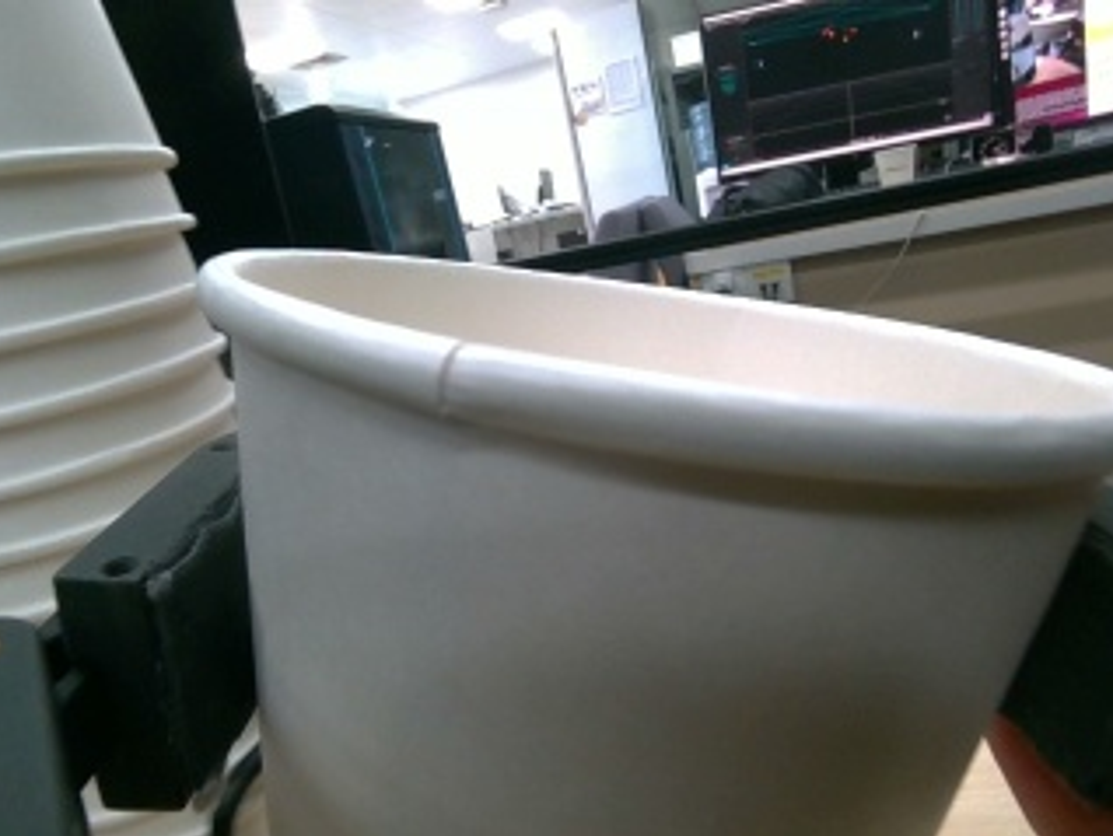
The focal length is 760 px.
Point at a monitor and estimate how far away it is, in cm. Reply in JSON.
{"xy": [841, 78], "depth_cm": 167.4}
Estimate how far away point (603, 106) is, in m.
4.605
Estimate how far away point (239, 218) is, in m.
1.304
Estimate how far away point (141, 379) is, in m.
0.169
